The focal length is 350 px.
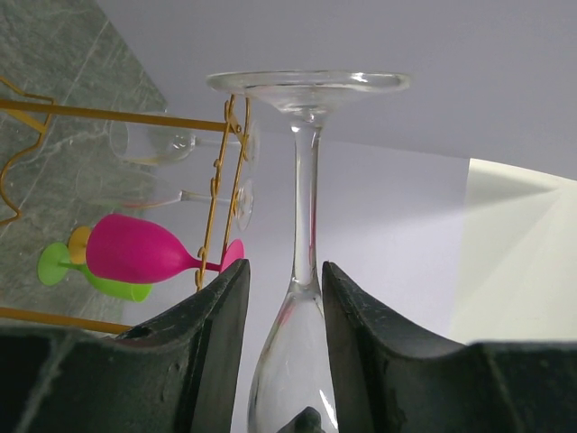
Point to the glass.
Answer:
(306, 180)

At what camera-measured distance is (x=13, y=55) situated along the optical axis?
0.471 metres

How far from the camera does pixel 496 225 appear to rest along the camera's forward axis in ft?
3.270

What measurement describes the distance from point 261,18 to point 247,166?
324 mm

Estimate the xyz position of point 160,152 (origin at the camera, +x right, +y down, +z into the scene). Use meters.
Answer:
(-0.162, -0.085, 0.450)

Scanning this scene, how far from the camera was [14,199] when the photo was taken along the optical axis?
506 millimetres

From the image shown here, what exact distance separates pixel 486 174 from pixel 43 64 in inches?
42.07

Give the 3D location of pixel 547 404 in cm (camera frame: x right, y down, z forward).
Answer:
(2.4, 1.7, 3.2)

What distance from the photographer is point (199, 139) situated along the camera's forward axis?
0.449m

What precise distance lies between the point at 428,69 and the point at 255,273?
617 millimetres

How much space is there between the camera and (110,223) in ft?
1.373

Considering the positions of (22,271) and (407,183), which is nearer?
(22,271)

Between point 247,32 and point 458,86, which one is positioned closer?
point 247,32

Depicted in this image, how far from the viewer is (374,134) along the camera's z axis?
3.084 feet

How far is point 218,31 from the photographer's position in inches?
25.56

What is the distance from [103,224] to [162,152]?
113 millimetres

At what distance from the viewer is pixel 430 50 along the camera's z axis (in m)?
0.604

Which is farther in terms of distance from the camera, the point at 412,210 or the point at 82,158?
the point at 412,210
